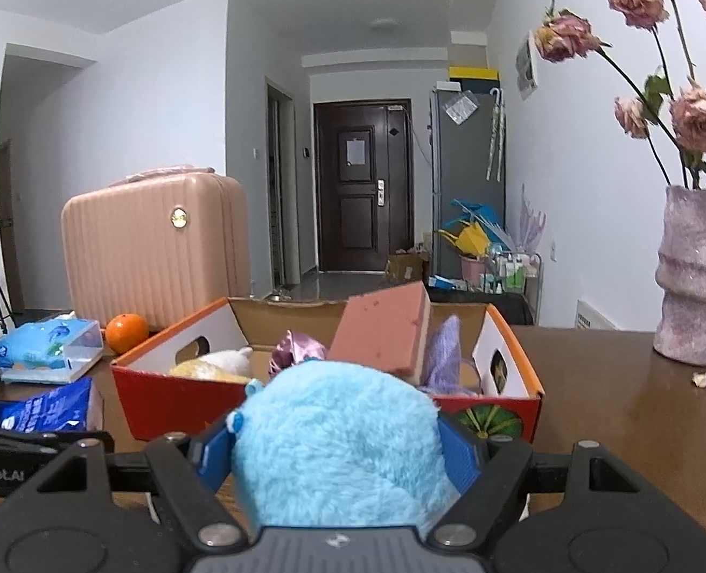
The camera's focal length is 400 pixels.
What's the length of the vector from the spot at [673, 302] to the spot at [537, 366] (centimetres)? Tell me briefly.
Around 24.0 cm.

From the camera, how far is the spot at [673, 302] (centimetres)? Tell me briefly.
Looks like 42.6 cm.

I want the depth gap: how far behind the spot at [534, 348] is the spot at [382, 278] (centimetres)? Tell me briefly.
About 407.5 cm.

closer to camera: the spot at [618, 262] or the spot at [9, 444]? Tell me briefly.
The closer one is the spot at [9, 444].

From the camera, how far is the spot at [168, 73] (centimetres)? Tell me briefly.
Around 251.7 cm.

